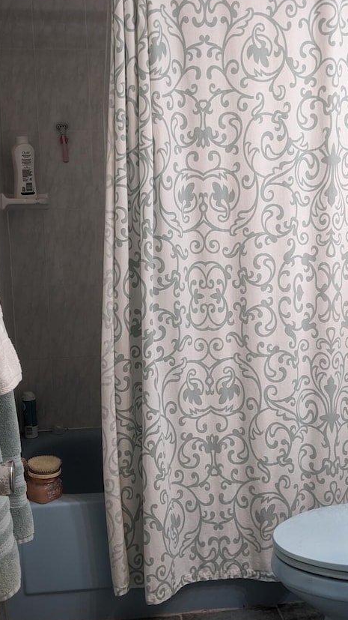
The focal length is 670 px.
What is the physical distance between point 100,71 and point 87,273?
825 mm

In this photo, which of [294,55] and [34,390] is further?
[34,390]

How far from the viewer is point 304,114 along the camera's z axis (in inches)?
79.7

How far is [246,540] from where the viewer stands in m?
2.18

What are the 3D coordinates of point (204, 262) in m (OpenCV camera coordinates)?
(0.09, -0.14, 2.03)

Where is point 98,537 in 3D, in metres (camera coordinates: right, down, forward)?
(-0.24, 0.73, 2.14)

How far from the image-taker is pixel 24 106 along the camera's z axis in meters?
2.71

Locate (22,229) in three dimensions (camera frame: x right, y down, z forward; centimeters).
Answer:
(-63, -33, 277)

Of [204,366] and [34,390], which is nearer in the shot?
[204,366]

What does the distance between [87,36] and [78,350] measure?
129cm

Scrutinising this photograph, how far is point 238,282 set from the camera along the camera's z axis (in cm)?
206

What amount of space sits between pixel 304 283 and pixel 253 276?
169 millimetres

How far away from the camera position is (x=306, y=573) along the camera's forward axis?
1.67 meters

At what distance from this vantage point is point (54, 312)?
284 centimetres

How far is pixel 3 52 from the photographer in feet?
8.76

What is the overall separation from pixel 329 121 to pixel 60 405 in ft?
5.29

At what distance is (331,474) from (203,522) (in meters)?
0.45

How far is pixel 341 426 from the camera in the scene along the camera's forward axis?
7.18 feet

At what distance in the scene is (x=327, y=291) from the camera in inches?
82.3

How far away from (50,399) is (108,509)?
0.93 m

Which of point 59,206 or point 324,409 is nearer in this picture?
point 324,409
